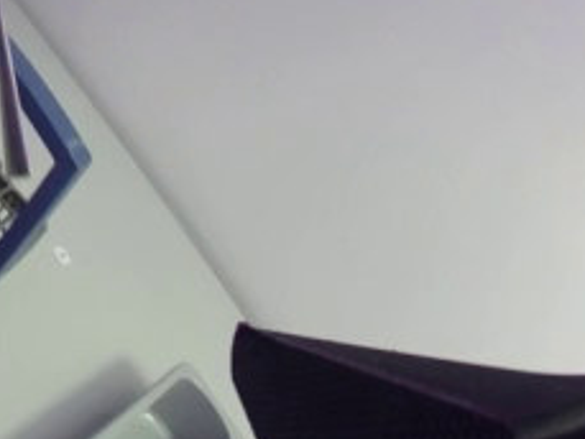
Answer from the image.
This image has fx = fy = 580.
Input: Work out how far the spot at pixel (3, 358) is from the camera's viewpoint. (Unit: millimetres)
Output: 382 mm.
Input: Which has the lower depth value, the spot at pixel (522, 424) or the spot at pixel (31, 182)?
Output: The spot at pixel (522, 424).
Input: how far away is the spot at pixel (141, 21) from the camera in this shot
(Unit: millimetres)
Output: 761 mm.
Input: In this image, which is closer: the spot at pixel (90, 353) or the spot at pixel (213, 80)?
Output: The spot at pixel (90, 353).
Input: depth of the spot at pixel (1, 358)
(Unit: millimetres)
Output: 380 mm.
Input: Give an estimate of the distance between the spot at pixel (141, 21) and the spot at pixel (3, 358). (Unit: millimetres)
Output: 540 mm.
